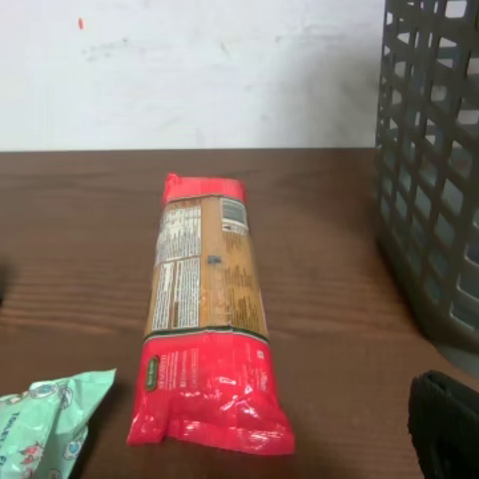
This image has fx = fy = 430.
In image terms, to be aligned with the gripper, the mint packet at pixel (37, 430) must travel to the right.
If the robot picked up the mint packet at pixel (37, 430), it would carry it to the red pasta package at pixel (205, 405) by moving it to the right in the frame.
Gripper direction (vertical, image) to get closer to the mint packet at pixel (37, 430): down.
